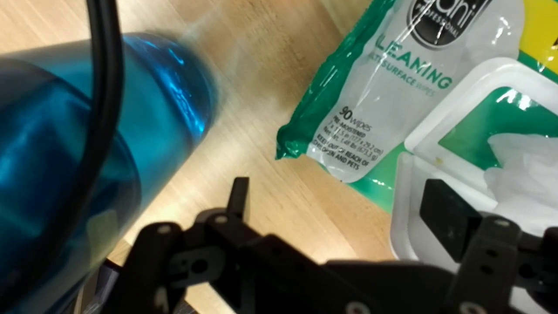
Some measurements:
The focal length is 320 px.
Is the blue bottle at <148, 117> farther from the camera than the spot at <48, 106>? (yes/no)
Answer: Yes
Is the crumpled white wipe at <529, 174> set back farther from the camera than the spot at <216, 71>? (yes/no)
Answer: No
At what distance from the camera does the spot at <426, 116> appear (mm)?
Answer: 163 millimeters
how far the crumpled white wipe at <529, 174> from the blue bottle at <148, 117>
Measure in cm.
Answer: 18.2 centimeters
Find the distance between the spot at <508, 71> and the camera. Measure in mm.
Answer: 147 millimeters
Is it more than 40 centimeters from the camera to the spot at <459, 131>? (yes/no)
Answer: No
